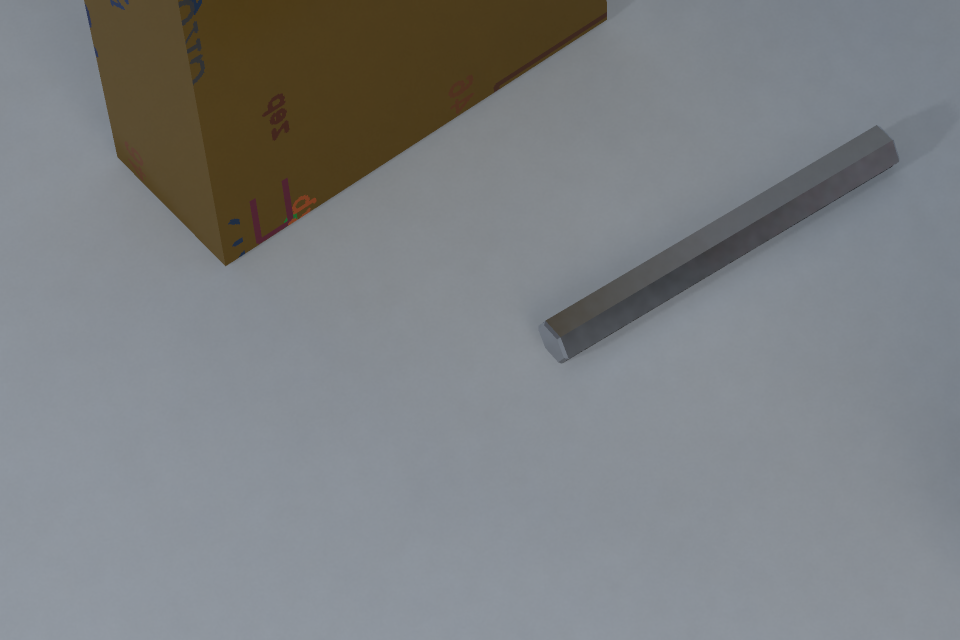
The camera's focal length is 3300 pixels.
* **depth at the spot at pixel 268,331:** 62.2 cm
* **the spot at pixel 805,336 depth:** 61.5 cm
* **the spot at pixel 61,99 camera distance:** 65.9 cm
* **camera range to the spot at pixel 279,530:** 59.5 cm
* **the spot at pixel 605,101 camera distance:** 65.2 cm
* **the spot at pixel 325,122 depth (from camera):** 62.2 cm
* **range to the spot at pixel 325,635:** 58.1 cm
